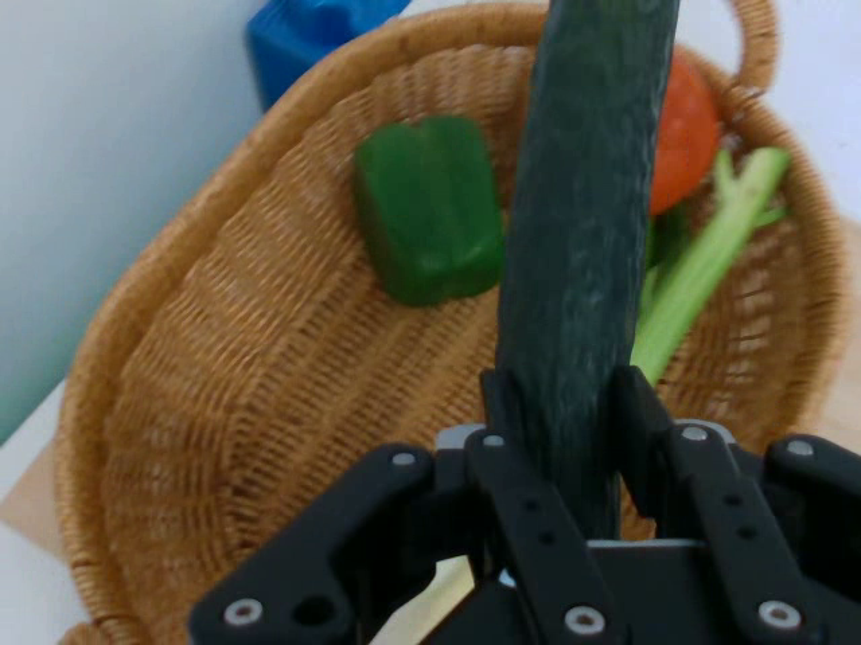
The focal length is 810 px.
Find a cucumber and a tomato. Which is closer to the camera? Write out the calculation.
Cucumber: at (569, 296), depth ≈ 17.9 cm
Tomato: at (689, 131), depth ≈ 36.4 cm
Comparison: 17.9 < 36.4
Closer: cucumber
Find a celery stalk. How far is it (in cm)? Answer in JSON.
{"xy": [692, 281], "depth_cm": 35.9}
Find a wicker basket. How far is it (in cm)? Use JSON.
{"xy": [246, 362], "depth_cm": 38.9}
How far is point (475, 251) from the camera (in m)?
0.369
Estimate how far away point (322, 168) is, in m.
0.408
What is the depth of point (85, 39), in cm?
50.8
